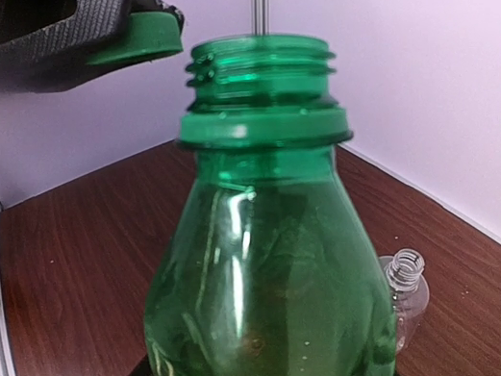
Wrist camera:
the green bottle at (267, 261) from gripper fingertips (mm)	54
